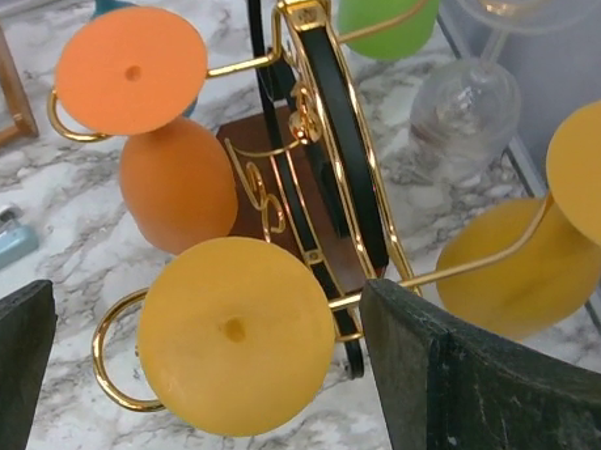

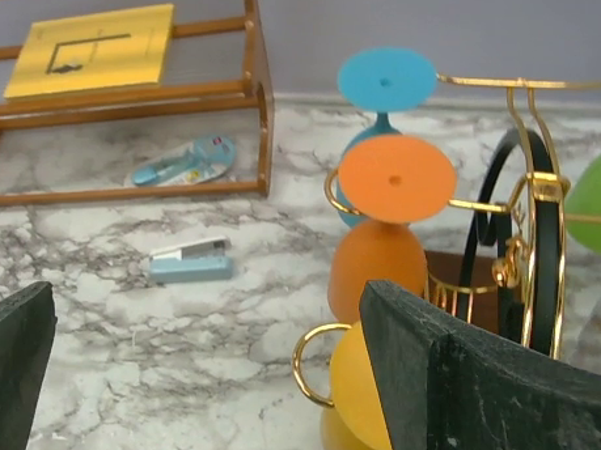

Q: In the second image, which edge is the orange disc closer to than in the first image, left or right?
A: right
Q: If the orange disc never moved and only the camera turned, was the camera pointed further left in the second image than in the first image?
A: yes
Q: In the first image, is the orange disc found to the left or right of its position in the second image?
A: left
